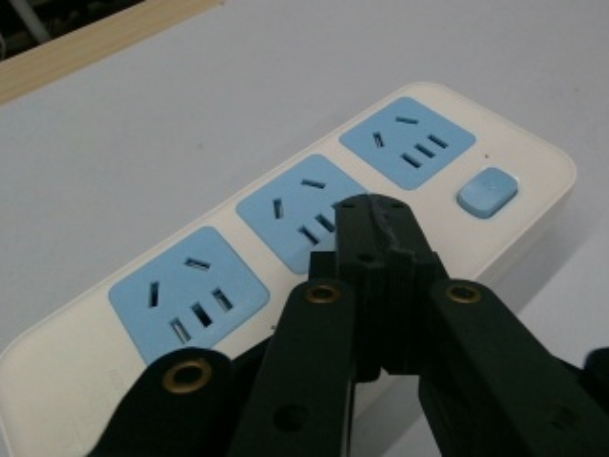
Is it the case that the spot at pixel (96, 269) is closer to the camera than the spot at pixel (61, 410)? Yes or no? no
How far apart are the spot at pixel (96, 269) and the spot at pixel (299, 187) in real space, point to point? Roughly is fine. 86 millimeters
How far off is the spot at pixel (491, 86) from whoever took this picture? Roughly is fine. 188 millimeters
